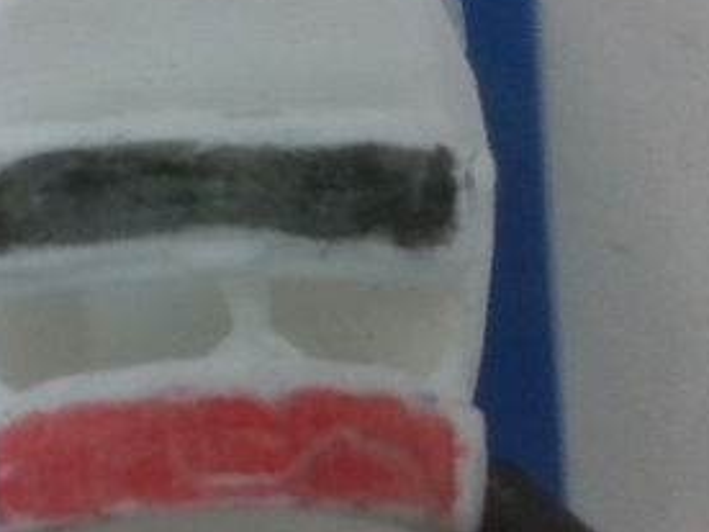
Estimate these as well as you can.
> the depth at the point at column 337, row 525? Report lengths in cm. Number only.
9
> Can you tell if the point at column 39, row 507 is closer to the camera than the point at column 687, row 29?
yes
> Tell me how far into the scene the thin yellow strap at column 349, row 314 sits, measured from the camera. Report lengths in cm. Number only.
no thin yellow strap in this image
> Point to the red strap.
column 224, row 463
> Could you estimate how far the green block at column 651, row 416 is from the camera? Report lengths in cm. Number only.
can't see any green block
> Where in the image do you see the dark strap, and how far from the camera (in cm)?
column 219, row 201, 9 cm
